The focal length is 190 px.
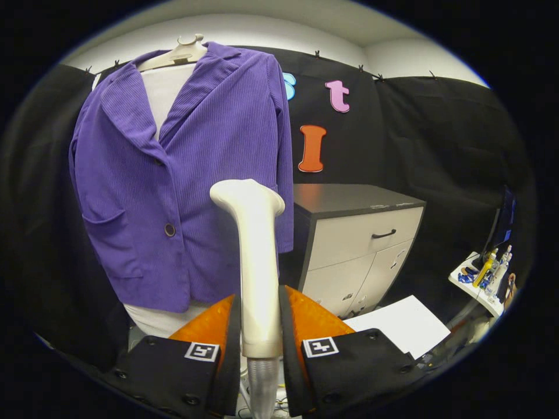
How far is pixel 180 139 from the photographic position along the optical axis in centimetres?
25.6

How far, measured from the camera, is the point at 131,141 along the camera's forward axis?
0.693 ft

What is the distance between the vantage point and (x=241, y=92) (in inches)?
10.88

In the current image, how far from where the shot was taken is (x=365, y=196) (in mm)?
576

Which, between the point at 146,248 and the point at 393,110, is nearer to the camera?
the point at 146,248

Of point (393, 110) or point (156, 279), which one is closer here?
point (156, 279)

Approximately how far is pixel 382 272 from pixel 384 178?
3.162 feet

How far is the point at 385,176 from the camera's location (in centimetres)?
130.6

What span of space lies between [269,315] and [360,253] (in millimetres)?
467

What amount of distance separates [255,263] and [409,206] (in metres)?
0.629

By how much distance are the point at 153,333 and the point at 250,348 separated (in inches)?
18.23

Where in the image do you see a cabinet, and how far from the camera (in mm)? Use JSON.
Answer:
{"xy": [358, 244], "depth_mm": 484}

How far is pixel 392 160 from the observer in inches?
47.84

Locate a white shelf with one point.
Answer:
(480, 294)

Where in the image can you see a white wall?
(244, 35)

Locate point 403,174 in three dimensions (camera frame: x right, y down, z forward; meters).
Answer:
(0.916, -0.302, 1.160)

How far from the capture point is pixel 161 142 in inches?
9.80

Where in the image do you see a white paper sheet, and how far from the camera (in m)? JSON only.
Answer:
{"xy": [399, 323], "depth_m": 0.534}

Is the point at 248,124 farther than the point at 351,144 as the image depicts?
No

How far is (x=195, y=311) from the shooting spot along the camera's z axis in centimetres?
31.7

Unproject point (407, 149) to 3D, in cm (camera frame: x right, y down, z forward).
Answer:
(94.6, -50.8, 109.1)
